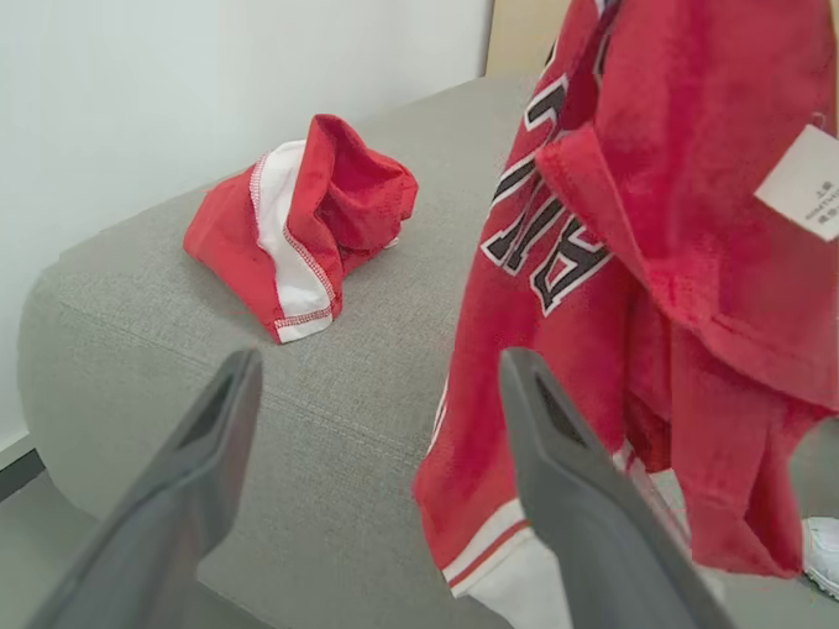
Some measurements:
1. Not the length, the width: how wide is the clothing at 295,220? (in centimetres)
I'd estimate 14.2 cm.
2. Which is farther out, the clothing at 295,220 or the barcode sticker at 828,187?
My answer is the clothing.
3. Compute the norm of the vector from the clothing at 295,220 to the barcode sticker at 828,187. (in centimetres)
I'd say 28.9 cm.
